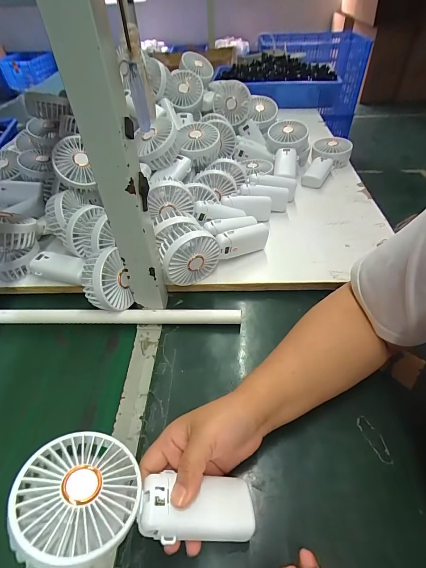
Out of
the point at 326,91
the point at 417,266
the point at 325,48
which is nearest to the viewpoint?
the point at 417,266

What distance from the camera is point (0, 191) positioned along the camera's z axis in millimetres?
568

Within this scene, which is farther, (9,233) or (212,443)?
(9,233)

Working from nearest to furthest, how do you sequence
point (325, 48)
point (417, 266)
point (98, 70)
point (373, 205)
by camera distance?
point (98, 70)
point (417, 266)
point (373, 205)
point (325, 48)

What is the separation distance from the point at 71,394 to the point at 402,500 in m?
0.38

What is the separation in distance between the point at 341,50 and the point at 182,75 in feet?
6.10

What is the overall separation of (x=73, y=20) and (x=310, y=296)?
41.7 centimetres

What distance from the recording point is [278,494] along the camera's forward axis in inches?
12.09

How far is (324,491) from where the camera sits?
309mm

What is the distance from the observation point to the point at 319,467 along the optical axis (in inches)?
12.71

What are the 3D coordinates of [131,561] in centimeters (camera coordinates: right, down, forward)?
(-7.1, 24.3, 27.4)

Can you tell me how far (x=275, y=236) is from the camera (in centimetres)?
55.8

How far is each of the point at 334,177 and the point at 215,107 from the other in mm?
329

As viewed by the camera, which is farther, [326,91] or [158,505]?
[326,91]

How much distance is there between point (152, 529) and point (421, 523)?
0.25m

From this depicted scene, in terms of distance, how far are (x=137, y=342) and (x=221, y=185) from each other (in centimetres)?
31.5

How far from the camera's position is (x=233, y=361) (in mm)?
414

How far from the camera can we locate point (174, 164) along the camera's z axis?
545 millimetres

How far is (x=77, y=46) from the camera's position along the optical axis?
229mm

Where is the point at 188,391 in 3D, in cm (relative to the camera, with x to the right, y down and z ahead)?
(-3.0, 13.2, 38.3)

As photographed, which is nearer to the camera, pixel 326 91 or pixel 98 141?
pixel 98 141

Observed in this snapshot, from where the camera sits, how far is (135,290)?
1.398 feet

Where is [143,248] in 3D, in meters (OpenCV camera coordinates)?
(-0.083, -0.042, 0.372)
